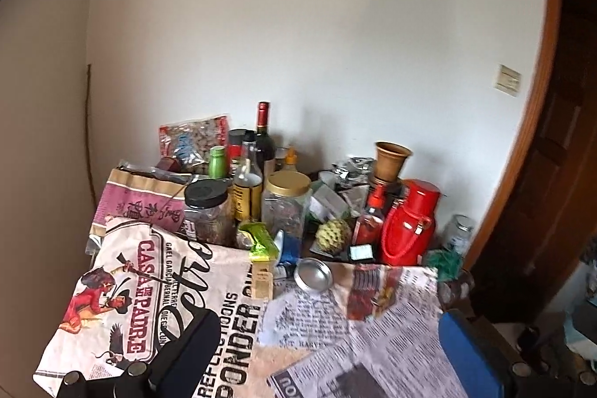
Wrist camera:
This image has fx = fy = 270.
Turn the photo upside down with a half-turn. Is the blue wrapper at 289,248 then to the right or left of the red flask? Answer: Right
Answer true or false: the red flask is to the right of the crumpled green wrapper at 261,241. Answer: True
